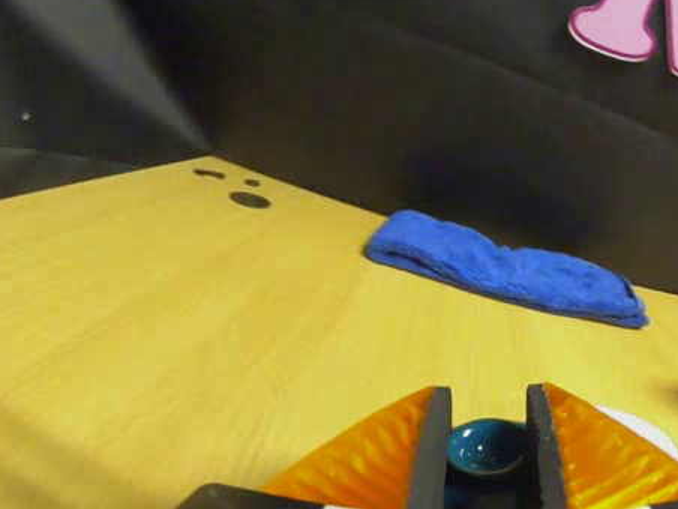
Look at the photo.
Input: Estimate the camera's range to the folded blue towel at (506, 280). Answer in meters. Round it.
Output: 0.54 m
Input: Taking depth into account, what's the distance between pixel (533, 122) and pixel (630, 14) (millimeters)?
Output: 222 mm
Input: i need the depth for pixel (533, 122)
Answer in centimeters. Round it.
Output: 59 cm
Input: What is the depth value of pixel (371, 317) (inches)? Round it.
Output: 16 in
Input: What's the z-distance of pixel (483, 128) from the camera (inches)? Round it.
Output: 24 in
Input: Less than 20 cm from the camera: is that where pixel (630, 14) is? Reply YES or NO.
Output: NO
